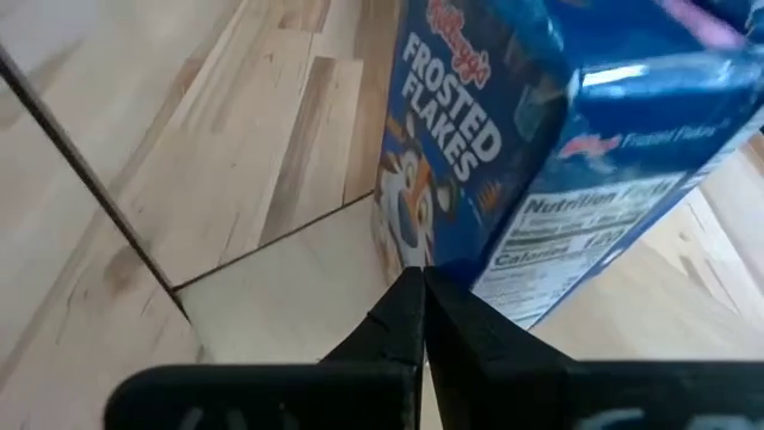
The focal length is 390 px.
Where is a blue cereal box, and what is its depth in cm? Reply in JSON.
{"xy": [574, 103], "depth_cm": 6.2}
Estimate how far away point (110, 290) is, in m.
0.201
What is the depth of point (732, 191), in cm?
29.9
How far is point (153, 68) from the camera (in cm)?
31.4
